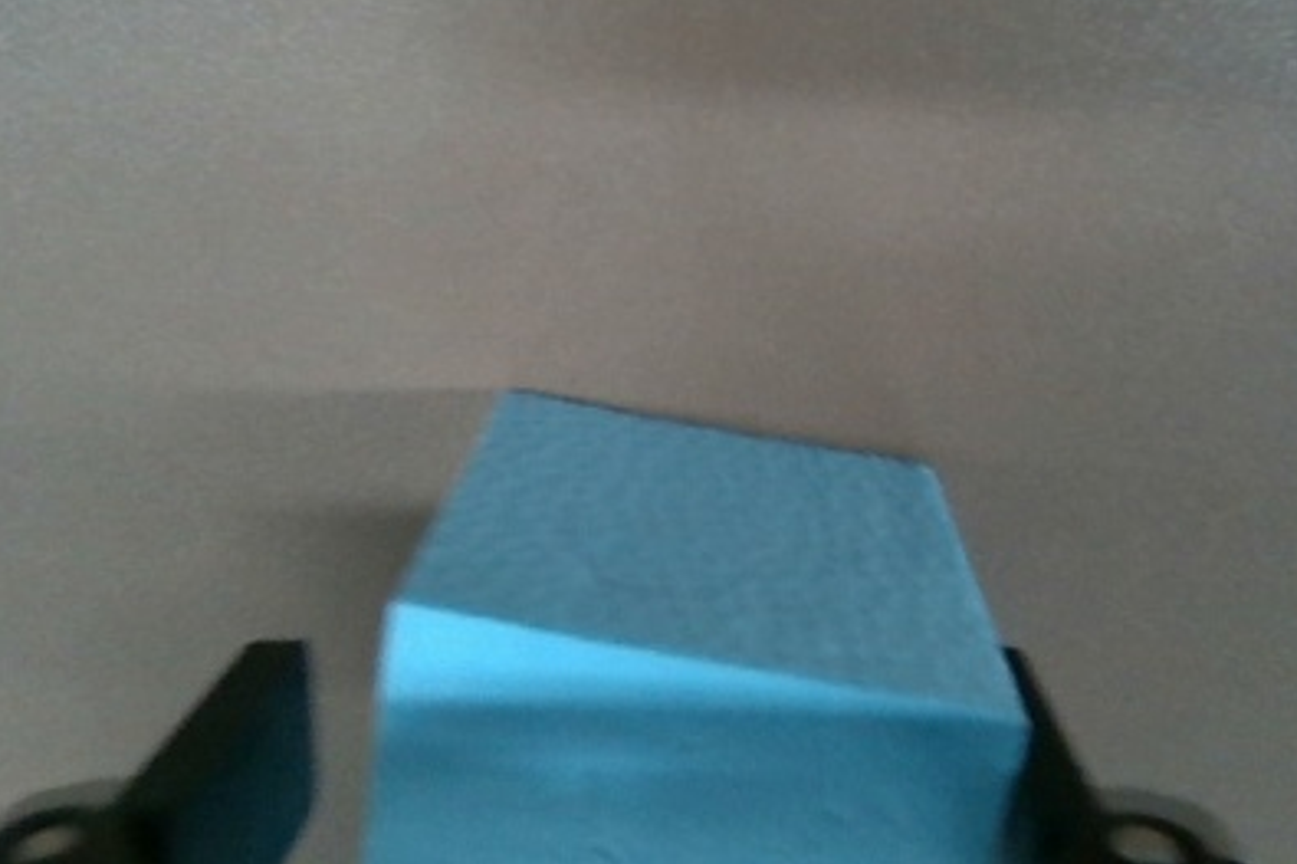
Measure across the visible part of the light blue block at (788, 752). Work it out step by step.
Real size ≈ 6.0 cm
Opposite edges: (381, 702), (1013, 780)
Size in pixels = √((1013 − 381)² + (780 − 702)²) = 637 px
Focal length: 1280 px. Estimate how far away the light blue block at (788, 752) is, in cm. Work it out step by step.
Depth = focal length × real size ÷ size in pixels = 1280 × 6.0 ÷ 637 = 12.1 cm
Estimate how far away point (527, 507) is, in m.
0.14
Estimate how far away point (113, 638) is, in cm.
18.0
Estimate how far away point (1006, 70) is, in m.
0.16
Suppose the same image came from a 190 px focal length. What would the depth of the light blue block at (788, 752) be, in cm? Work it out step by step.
Depth = focal length × real size ÷ size in pixels = 190 × 6.0 ÷ 637 = 1.8 cm
